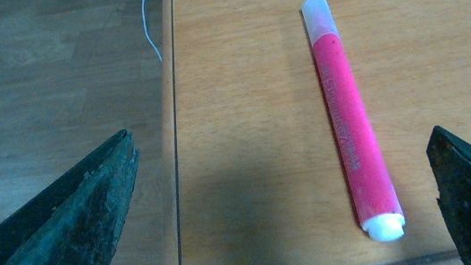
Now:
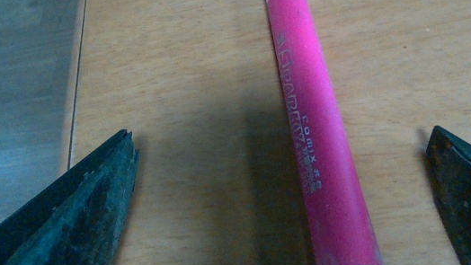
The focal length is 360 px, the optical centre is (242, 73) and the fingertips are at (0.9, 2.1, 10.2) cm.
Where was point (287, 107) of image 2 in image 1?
[332, 117]
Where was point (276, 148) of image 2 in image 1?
[325, 146]
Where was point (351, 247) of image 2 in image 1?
[382, 200]
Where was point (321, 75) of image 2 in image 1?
[356, 95]
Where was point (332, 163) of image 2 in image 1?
[367, 151]
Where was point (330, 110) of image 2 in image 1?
[363, 119]
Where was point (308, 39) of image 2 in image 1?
[345, 71]
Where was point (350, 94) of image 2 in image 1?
[375, 111]
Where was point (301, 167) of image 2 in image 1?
[345, 155]
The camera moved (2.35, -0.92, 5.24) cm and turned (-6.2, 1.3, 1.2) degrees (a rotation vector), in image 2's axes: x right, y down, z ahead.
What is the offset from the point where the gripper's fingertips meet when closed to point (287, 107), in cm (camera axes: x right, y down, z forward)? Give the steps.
Match in image 1: (332, 117)
Lens distortion: small
With the camera's turn undone = (332, 117) rotated by (6.2, -1.3, -1.2) degrees = (323, 76)
Parallax in x = 323 − 287 = 36 px
Pixels from centre = 323 − 242 = 81 px
Depth = (focal length × move right − pixels from centre × move ahead) ÷ parallax = (360 × 2.35 − 81 × 5.24) ÷ 36 = (846 − 424.44) ÷ 36 = 421.56 ÷ 36 = 11.7 cm
Right of the camera = (x − centre x) × depth ÷ focal length = (287 − 242) × 11.7 ÷ 360 = 1.5 cm
Down from the camera = (y − centre y) × depth ÷ focal length = (107 − 73) × 11.7 ÷ 360 = 1.1 cm
From the fingertips = (right, down, depth) − fingertips = (1.5, 1.1, 11.7) − (0.9, 2.1, 10.2) = (0.6, -1.0, 1.5) cm
Would the fingertips close on that exact spot? no
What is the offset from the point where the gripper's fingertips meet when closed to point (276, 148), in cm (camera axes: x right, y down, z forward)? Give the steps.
Match in image 1: (325, 146)
Lens distortion: small
With the camera's turn undone = (325, 146) rotated by (6.2, -1.3, -1.2) degrees = (316, 104)
Parallax in y = 104 − 148 = -44 px
Pixels from centre = 104 − 73 = 31 px
Depth = (focal length × move down − pixels from centre × move ahead) ÷ parallax = (360 × (-0.92) − 31 × 5.24) ÷ (-44) = (-331.2 − 162.44) ÷ (-44) = -493.64 ÷ (-44) = 11.2 cm
Right of the camera = (x − centre x) × depth ÷ focal length = (276 − 242) × 11.2 ÷ 360 = 1.1 cm
Down from the camera = (y − centre y) × depth ÷ focal length = (148 − 73) × 11.2 ÷ 360 = 2.3 cm
From the fingertips = (right, down, depth) − fingertips = (1.1, 2.3, 11.2) − (0.9, 2.1, 10.2) = (0.2, 0.2, 1.0) cm
Would the fingertips close on that exact spot? maybe
